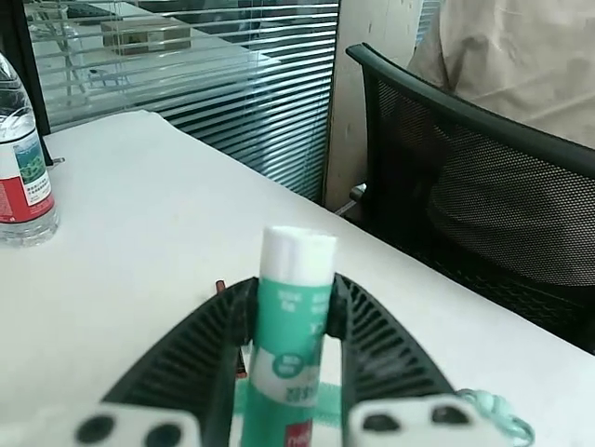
**Which sits in front relative to the camera, pixel column 165, row 400 or pixel column 53, row 311?
Options: pixel column 165, row 400 | pixel column 53, row 311**
pixel column 165, row 400

**Which sits in front relative to the camera, pixel column 290, row 423 or pixel column 260, row 190?
Options: pixel column 290, row 423 | pixel column 260, row 190**
pixel column 290, row 423

**Which sits in front relative to the camera, pixel column 533, row 150 or pixel column 465, row 163?
Options: pixel column 533, row 150 | pixel column 465, row 163**
pixel column 533, row 150

**Distance between pixel column 165, row 400 and pixel column 465, row 163 please
Options: 0.951 metres | 0.518 metres | 0.282 metres | 1.748 metres**
0.518 metres

**What distance is there between pixel column 533, row 150 and pixel column 260, row 190?
Options: 0.319 metres | 0.643 metres**
0.319 metres

**Along the viewing direction, how far away is pixel column 89, row 203?
Options: 0.480 metres | 0.254 metres**
0.480 metres

